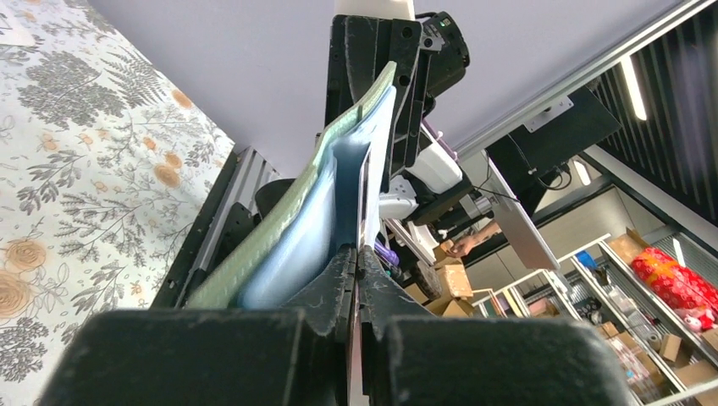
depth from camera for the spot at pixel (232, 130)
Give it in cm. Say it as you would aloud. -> Seventy-six centimetres
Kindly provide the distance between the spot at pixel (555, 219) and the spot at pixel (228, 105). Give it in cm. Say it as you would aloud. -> Four hundred sixty-four centimetres
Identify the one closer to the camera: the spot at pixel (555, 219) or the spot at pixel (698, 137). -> The spot at pixel (698, 137)
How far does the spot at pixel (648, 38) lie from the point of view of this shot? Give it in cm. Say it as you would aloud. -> Seventy centimetres
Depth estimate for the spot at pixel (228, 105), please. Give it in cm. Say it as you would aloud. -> Seventy-three centimetres
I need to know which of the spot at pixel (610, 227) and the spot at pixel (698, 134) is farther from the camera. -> The spot at pixel (610, 227)
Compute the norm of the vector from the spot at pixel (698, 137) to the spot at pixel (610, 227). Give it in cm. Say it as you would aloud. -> One hundred twenty-four centimetres
